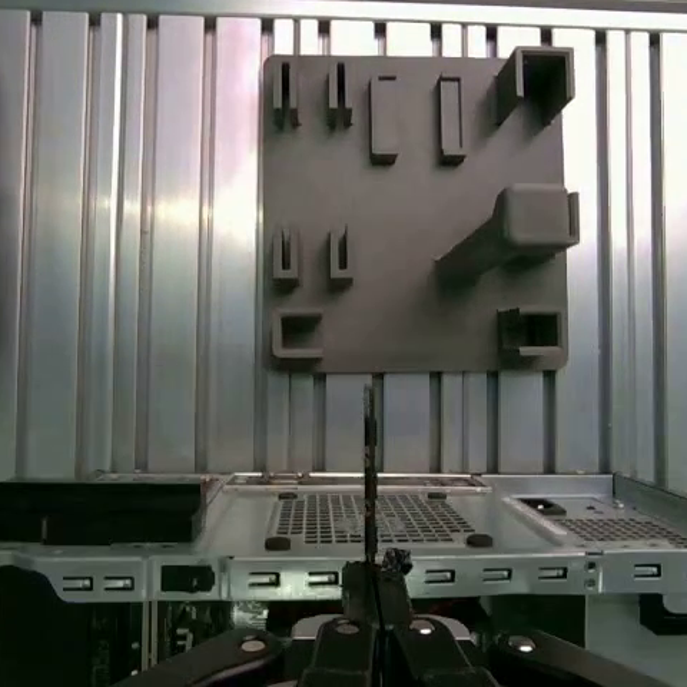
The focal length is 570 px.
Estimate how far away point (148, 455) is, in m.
0.38
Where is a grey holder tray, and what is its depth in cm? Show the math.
Location: (421, 228)
Edge pixels: (418, 58), (421, 370)
Size in the image = sqrt((421 - 418)^2 + (370 - 58)^2) = 312 px
Physical size: about 21.5 cm
Depth = focal length * physical size / size in the image = 570 * 21.5 / 312 = 39.3 cm
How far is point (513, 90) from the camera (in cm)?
36.0
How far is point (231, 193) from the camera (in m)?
0.39
